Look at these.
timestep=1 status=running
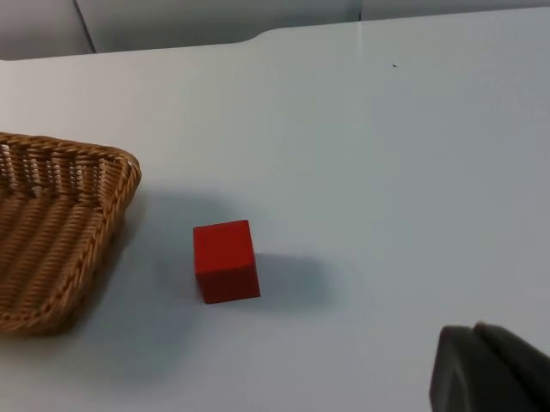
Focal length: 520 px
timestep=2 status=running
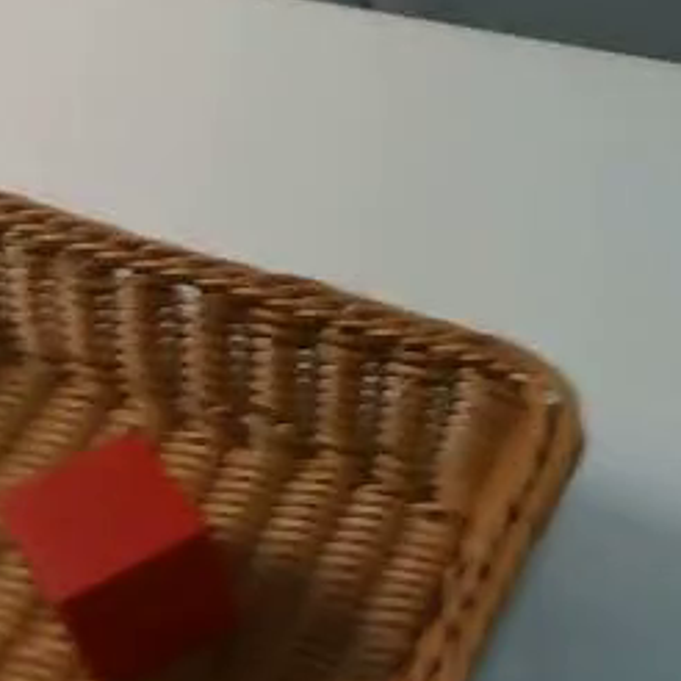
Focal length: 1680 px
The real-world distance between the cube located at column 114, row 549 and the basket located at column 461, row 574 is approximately 10.5cm.
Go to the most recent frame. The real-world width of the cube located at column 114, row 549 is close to 5.2cm.
